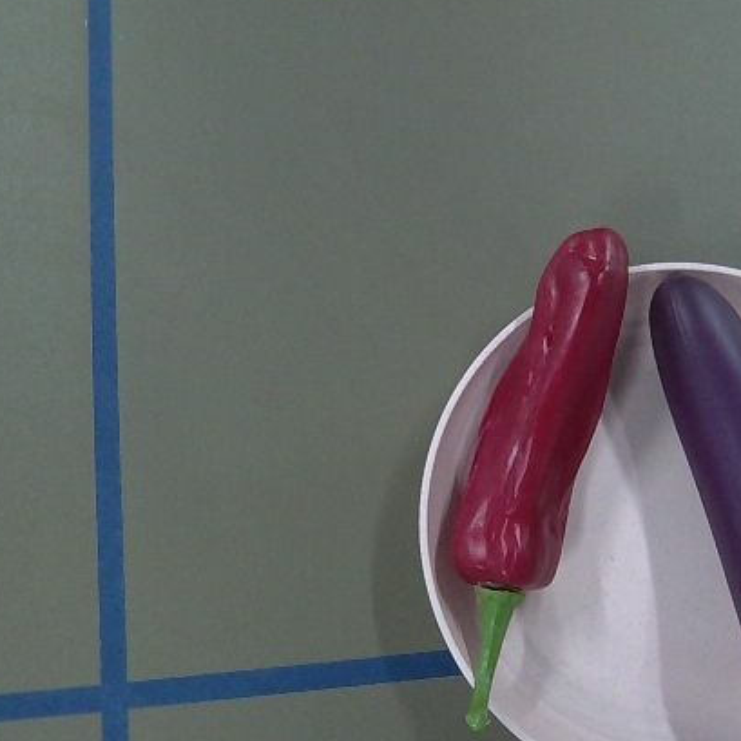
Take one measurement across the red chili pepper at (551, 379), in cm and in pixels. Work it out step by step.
Real size ≈ 14.8 cm
Edges: (481, 626), (595, 228)
Apparent size = sqrt((595 - 481)^2 + (626 - 228)^2) = 414 px
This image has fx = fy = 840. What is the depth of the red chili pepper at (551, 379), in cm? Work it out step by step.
Depth = focal length * real size / apparent size = 840 * 14.8 / 414 = 30.0 cm
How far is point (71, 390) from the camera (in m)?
0.341
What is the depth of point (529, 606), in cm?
32.5
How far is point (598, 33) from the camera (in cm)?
36.9
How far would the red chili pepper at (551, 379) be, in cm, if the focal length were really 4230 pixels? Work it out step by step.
Depth = focal length * real size / apparent size = 4230 * 14.8 / 414 = 151.2 cm
